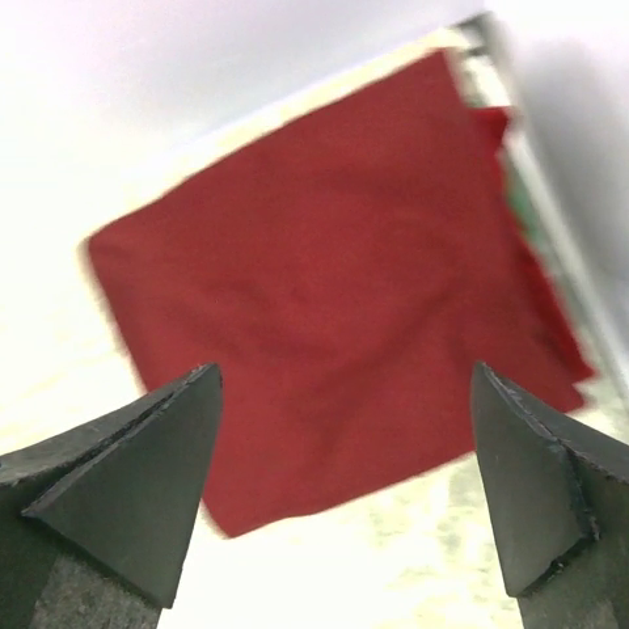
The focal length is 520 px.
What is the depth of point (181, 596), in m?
0.420
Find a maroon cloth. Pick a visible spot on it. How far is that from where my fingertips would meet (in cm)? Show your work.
Where the fingertips would meet: pixel (343, 375), depth ≈ 14.9 cm
Maroon cloth: pixel (334, 262), depth ≈ 30.4 cm
Ahead = object depth - fingertip depth = 30.4 - 14.9 = 15.5 cm
Right of the fingertips ≈ -1.1 cm
Down from the fingertips ≈ -4.7 cm
Straight-line distance = sqrt(ahead^2 + right^2 + down^2) = sqrt(15.5^2 + (-1.1)^2 + (-4.7)^2) = 16.2 cm
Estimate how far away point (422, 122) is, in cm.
28.6
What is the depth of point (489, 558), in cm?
38.6
